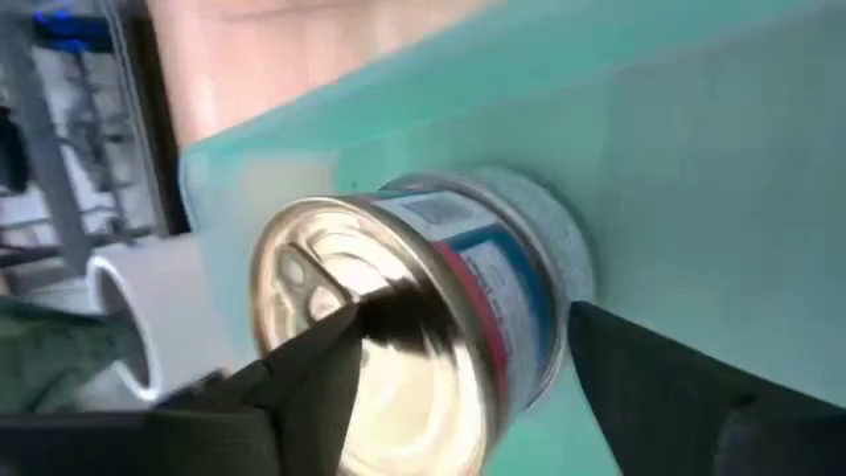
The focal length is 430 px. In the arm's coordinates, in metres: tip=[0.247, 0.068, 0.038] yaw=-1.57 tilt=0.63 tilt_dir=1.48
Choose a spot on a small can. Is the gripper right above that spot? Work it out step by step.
Small can: pixel (432, 238)
Spot straight below the gripper: (465, 317)
Error right in the picture ≈ -0.002 m
Error up in the picture ≈ 0.024 m
Picture right, in the arm's axes = (cos(yaw), sin(yaw)) = (cos(-1.57), sin(-1.57)) = (0.001, -1.000)
Picture up, in the arm's axes = (-sin(yaw), cos(yaw)) = (1.000, 0.001)
Move = error right · picture right + error up · picture up = -0.002 · (0.001, -1.000) + 0.024 · (1.000, 0.001) = (0.024, 0.002) m
New position = tip + move = (0.247, 0.068) + (0.024, 0.002) = (0.271, 0.070) m
Length of the move = √(0.024² + 0.002²) = 0.024 m
Lined up (within 0.02 m)? 0.024 ≥ 0.02, so no
